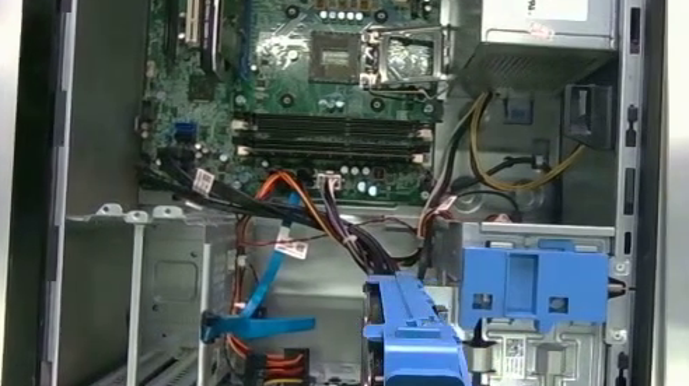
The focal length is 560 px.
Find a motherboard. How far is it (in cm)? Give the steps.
Position in the image: (324, 52)
Endpoints: (148, 45), (440, 64)
Apparent span = sqrt((440 - 148)^2 + (64 - 45)^2) = 293 px
Real span ≈ 24.3 cm
Distance from the camera = focal length * real span / apparent span = 560 * 24.3 / 293 = 46.4 cm
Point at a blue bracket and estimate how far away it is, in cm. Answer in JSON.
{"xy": [422, 365], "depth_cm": 12.5}
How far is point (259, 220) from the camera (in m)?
0.427
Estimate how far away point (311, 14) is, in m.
0.464
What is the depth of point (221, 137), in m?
0.458
